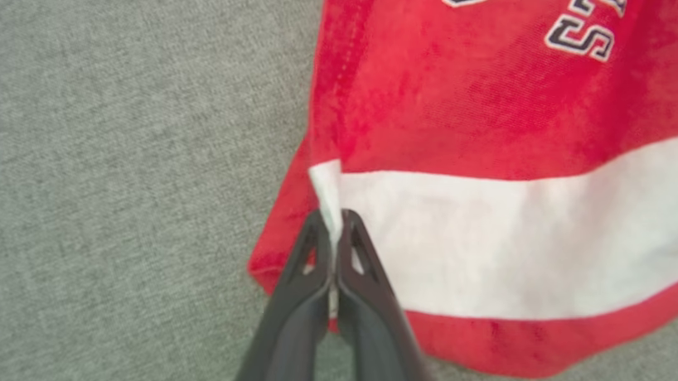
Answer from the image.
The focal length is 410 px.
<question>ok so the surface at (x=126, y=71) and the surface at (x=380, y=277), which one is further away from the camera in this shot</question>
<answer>The surface at (x=126, y=71).</answer>
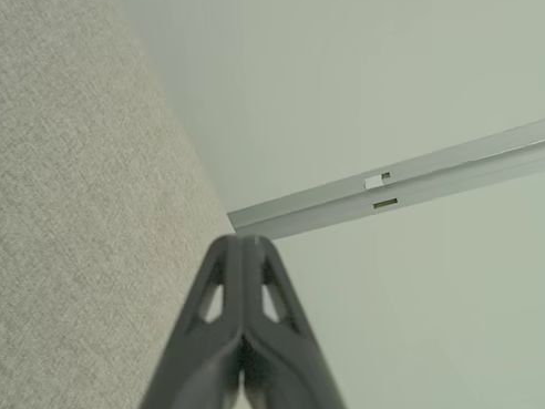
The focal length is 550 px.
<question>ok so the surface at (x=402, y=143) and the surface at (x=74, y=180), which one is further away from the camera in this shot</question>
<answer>The surface at (x=402, y=143).</answer>
